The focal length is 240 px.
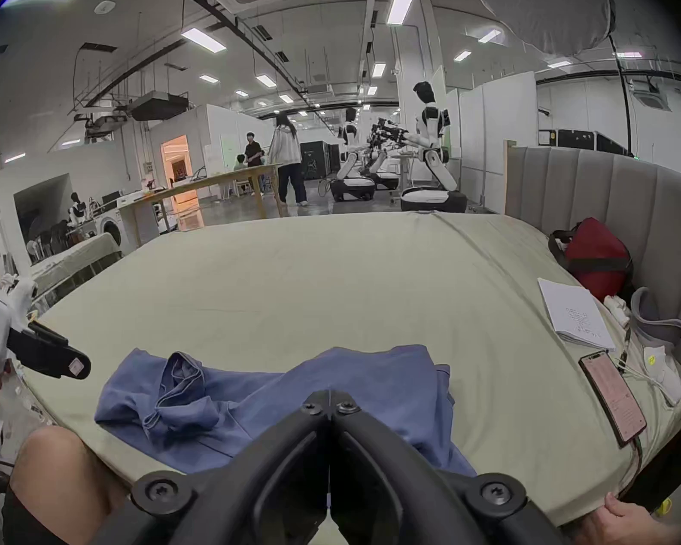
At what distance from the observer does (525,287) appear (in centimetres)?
43.0

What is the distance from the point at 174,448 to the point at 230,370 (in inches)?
5.39

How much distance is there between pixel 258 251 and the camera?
747 millimetres

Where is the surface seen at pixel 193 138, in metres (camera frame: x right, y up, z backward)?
(-4.249, 4.021, -5.632)

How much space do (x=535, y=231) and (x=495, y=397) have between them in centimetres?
81.0

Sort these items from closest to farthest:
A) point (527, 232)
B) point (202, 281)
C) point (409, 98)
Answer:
point (202, 281), point (527, 232), point (409, 98)

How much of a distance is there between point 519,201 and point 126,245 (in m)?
3.421

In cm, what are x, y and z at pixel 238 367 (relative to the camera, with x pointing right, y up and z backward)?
(-14.4, -13.3, -30.4)

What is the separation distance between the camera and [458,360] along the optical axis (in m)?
0.289

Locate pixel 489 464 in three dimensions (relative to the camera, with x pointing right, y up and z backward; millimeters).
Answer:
(149, -183, -157)

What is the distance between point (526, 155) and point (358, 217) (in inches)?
31.56

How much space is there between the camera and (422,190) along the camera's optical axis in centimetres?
240.8

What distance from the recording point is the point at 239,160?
5.723 metres

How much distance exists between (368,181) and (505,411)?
386.5 cm

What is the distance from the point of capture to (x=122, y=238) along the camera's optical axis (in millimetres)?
2010

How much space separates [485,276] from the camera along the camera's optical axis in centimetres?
49.1

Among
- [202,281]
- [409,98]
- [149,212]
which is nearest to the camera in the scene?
[202,281]

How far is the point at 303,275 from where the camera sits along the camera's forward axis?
560mm

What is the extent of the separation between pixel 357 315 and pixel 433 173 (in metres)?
2.464

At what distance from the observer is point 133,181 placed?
5380 mm

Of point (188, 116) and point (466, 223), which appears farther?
point (188, 116)

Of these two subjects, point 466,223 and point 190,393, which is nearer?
point 190,393
